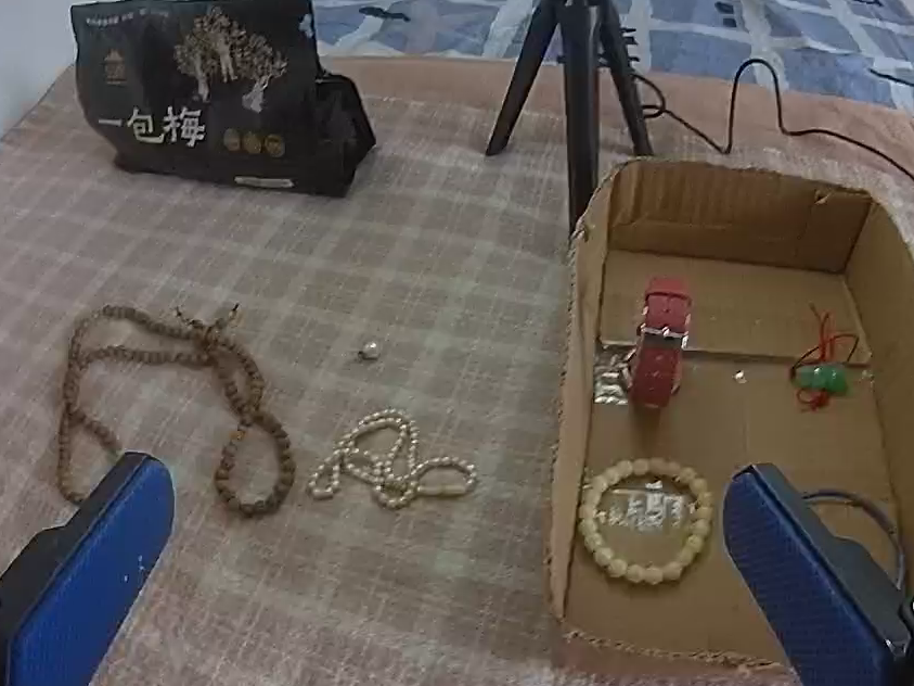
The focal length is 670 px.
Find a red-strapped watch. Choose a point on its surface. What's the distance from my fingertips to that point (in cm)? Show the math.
Where the fingertips would meet: pixel (448, 448), depth ≈ 12.9 cm
Red-strapped watch: pixel (656, 365), depth ≈ 27.3 cm
Ahead = object depth - fingertip depth = 27.3 - 12.9 = 14.4 cm
Right of the fingertips ≈ 9.0 cm
Down from the fingertips ≈ 0.6 cm
Distance = √(ahead² + right² + down²) = √(14.4² + 9.0² + 0.6²) = 17.0 cm
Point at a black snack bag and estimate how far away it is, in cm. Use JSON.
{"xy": [210, 90], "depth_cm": 44.4}
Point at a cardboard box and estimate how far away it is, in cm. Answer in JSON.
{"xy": [771, 252], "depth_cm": 36.6}
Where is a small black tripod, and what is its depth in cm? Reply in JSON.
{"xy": [578, 8], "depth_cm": 34.9}
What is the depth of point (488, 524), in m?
0.274
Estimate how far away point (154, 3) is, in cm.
41.5
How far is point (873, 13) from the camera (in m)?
0.743
